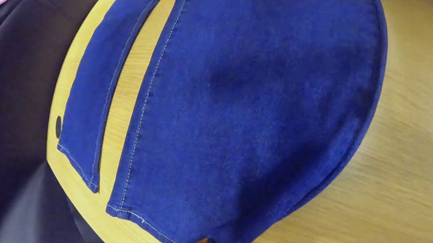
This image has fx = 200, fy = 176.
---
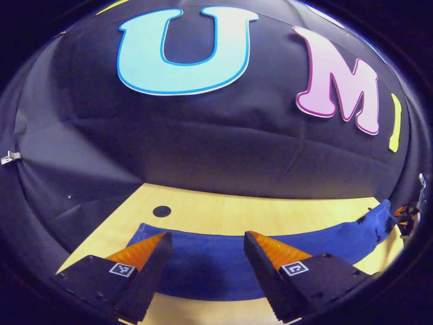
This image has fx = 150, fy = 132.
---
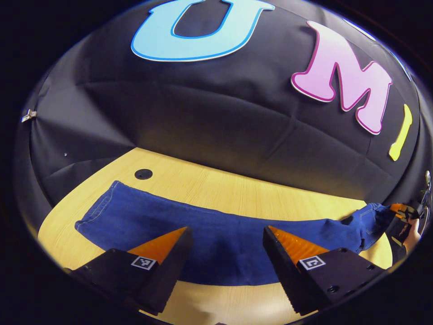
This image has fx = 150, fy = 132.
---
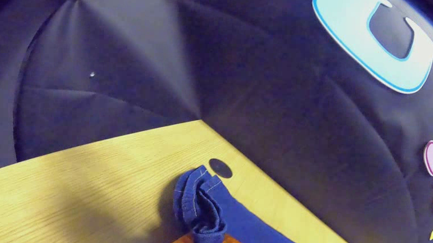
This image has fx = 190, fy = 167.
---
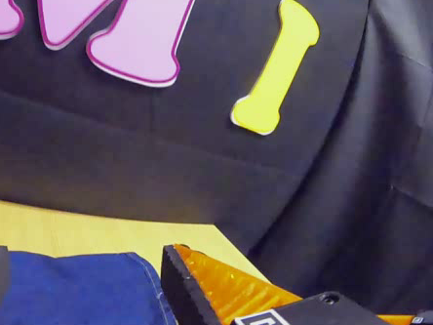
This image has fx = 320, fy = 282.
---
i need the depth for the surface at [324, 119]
76.7cm

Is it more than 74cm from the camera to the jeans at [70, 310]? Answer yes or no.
no

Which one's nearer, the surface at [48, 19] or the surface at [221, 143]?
the surface at [48, 19]

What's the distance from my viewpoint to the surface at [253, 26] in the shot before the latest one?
30.0cm

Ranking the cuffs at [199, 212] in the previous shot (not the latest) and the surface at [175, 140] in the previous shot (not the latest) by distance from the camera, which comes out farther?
the surface at [175, 140] in the previous shot (not the latest)

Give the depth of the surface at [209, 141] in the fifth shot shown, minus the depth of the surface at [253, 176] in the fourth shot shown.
23.0cm

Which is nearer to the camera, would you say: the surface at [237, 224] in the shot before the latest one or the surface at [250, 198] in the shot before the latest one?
the surface at [237, 224] in the shot before the latest one

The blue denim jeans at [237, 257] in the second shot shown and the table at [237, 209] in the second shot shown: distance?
17.0cm

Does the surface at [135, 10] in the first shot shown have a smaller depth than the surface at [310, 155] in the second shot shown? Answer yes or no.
yes

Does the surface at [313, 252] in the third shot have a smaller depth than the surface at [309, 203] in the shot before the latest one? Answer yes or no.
yes

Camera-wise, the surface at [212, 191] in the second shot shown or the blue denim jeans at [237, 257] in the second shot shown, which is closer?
the blue denim jeans at [237, 257] in the second shot shown

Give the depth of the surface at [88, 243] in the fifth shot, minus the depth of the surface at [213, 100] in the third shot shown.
19.5cm

